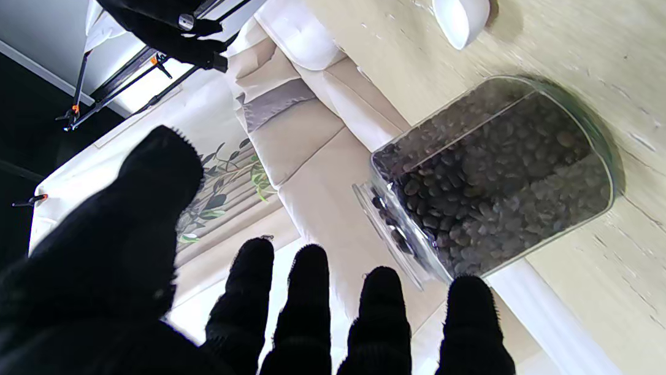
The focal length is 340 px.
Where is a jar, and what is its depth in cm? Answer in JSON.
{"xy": [493, 178], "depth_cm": 20.3}
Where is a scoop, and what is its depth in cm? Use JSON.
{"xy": [460, 0], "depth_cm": 21.8}
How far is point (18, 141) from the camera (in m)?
2.69
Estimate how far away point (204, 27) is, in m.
0.38
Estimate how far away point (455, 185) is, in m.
0.21
